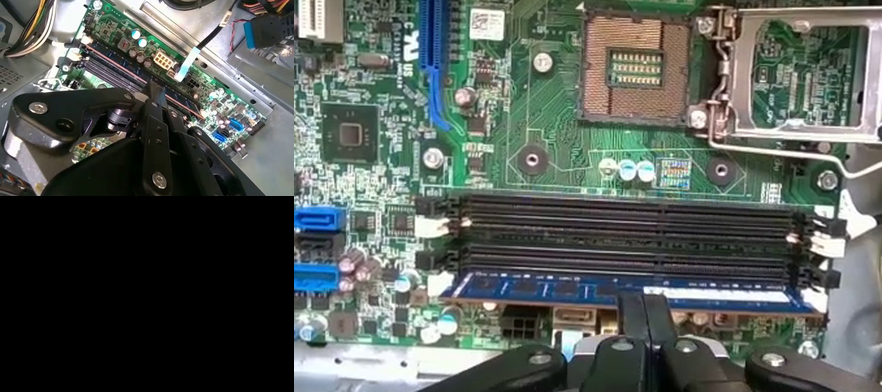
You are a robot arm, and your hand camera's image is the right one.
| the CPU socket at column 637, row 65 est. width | 4.0 centimeters |
